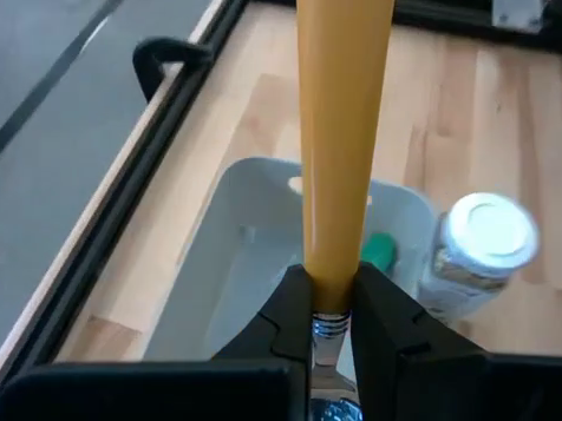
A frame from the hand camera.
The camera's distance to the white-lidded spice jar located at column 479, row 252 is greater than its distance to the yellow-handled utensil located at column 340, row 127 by 5 inches.
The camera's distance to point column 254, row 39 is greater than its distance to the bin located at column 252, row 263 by 5 inches.
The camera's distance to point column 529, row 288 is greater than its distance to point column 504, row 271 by 4 inches.
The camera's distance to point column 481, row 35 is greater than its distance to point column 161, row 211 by 4 inches.
